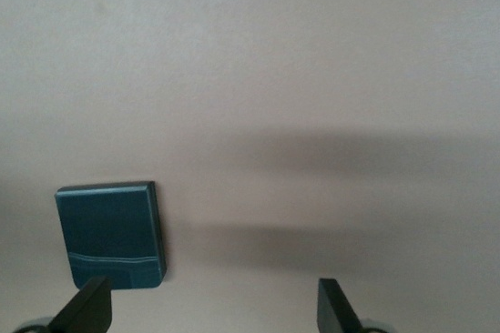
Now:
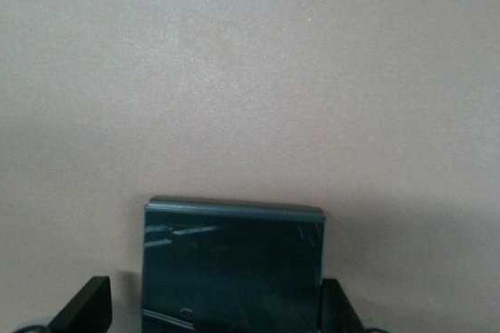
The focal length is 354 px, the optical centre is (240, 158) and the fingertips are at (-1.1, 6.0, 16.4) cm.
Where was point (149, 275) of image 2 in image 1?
[68, 237]
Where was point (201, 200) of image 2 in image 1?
[90, 186]
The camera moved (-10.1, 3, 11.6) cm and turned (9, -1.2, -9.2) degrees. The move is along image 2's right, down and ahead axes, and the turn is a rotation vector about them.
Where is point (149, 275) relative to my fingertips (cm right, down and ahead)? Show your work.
Same point in image 1: (68, 237)
Lens distortion: small
Corrected for the turn = (68, 237) rotated by (-9, 1.2, 9.2) degrees = (55, 267)
Shift in x = 55 - 149 = -94 px
Pixels from centre = 55 - 240 = -185 px
Depth = (focal length * move right - pixels from centre * move ahead) / shift = (354 * (-10.1) - (-185) * 11.6) / (-94) = (-3575.4 - (-2146)) / (-94) = -1429.4 / (-94) = 15.2 cm
Right of the camera = (x - centre x) * depth / focal length = (149 - 240) * 15.2 / 354 = -3.9 cm
Down from the camera = (y - centre y) * depth / focal length = (275 - 158) * 15.2 / 354 = 5.0 cm
Offset = (right, down, depth) - fingertips = (-3.9, 5.0, 15.2) - (-1.1, 6.0, 16.4) = (-2.8, -1.0, -1.2) cm
Between the fingers? maybe
